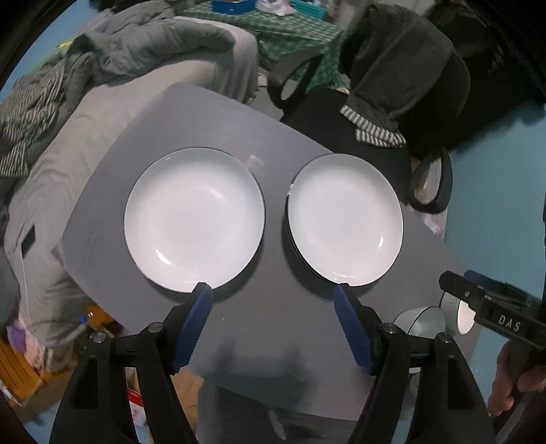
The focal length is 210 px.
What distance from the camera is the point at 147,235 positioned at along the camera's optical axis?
0.706 ft

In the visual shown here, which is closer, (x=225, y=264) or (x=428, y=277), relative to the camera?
(x=225, y=264)

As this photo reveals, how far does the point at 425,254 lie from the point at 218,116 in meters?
0.400

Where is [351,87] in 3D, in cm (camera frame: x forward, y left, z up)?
(55.3, -26.8, 48.0)

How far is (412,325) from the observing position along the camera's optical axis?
8.29 inches

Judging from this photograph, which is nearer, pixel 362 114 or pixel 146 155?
pixel 146 155

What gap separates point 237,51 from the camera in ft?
2.067

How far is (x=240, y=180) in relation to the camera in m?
0.236

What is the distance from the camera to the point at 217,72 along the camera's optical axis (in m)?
0.632

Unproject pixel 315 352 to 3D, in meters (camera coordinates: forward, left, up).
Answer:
(0.236, -0.056, -0.158)

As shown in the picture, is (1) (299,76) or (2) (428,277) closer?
(2) (428,277)

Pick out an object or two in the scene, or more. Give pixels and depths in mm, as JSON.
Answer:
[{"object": "white round plates", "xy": [194, 218], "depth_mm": 235}, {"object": "flat grey worktop", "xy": [273, 324], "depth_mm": 234}]

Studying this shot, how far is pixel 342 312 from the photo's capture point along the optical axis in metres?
0.097

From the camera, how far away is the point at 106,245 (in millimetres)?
213

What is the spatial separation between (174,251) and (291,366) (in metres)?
0.203

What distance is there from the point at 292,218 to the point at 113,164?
26.6 centimetres

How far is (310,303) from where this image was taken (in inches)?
9.69

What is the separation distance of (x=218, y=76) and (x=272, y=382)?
0.945m
